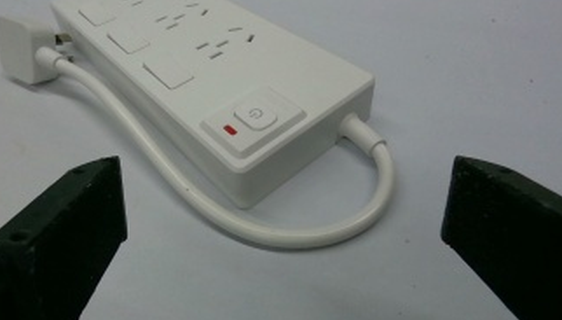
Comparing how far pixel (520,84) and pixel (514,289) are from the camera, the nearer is pixel (514,289).
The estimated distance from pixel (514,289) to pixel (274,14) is 0.239m.
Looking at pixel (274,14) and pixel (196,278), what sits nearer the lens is pixel (196,278).
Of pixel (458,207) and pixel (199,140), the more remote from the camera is pixel (199,140).
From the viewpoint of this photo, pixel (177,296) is 0.138m away.
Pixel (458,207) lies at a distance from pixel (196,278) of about 0.094m.
